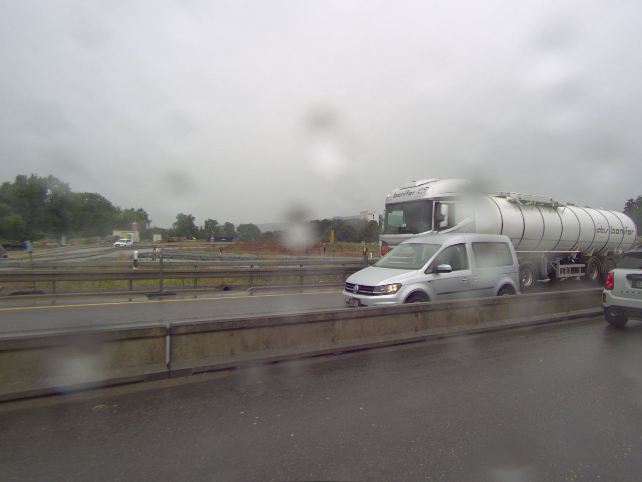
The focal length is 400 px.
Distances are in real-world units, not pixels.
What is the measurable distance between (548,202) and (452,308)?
38.1ft

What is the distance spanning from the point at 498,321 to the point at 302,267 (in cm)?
880

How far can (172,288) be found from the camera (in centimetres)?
1230

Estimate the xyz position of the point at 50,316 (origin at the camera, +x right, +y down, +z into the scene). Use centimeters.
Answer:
(-763, 206, 1121)

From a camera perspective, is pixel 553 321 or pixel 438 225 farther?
pixel 438 225

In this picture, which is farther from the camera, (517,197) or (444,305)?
(517,197)

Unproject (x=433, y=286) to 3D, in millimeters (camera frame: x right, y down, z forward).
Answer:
(2195, 846, 7636)

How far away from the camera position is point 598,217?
17.3m

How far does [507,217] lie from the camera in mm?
14039

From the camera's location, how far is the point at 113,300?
10.0 metres

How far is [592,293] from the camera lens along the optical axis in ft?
23.8

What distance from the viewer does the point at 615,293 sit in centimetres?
701

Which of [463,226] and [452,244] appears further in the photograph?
[463,226]

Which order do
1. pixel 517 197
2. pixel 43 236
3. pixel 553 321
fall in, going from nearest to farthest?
pixel 553 321, pixel 517 197, pixel 43 236

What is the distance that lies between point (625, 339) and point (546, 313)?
1435 millimetres

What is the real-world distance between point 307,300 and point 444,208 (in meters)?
5.26

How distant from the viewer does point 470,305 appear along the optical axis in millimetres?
7026

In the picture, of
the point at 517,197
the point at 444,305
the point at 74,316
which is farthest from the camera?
the point at 517,197

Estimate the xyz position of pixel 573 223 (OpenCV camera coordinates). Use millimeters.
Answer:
(10334, -701, 16060)

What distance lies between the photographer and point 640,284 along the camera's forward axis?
664 centimetres

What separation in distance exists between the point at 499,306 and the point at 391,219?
251 inches

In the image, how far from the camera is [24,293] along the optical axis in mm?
10500

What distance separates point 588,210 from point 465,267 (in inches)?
508
